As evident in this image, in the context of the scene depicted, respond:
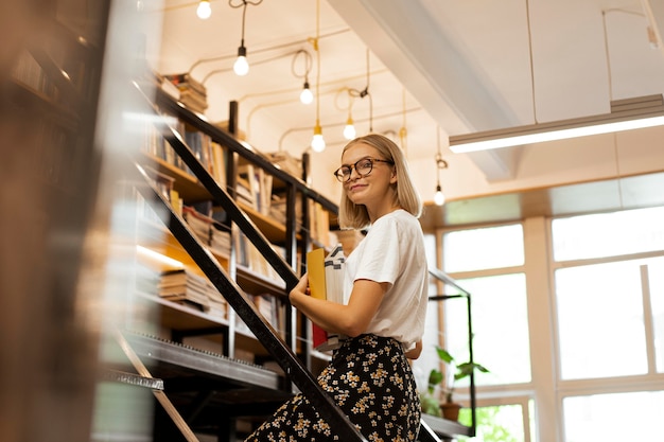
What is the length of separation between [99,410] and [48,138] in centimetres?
8

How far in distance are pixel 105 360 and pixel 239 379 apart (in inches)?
131

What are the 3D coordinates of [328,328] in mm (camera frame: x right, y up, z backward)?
(-7, -198, -1568)

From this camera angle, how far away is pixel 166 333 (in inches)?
200

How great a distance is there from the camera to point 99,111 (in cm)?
27

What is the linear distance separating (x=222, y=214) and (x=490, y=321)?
4299mm

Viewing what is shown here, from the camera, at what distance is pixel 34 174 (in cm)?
24

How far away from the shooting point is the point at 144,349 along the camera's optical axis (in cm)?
241

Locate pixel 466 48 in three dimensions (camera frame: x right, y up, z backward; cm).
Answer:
(98, 126, -618)

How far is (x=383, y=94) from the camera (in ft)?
23.7

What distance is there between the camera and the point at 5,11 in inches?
9.2

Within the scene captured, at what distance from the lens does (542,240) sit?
333 inches

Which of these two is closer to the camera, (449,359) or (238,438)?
(238,438)

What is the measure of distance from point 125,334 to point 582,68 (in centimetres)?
662

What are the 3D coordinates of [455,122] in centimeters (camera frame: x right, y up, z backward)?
(95, 76, -652)

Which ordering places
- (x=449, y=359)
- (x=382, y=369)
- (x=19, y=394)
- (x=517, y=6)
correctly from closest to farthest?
(x=19, y=394) < (x=382, y=369) < (x=517, y=6) < (x=449, y=359)

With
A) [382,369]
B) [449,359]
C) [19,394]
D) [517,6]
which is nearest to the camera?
[19,394]

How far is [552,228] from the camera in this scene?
8617 mm

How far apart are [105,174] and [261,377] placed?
3.53 meters

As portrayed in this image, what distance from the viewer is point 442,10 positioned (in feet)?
18.5

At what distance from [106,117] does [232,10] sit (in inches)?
232

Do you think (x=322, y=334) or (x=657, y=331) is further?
(x=657, y=331)

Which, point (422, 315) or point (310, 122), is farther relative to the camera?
point (310, 122)
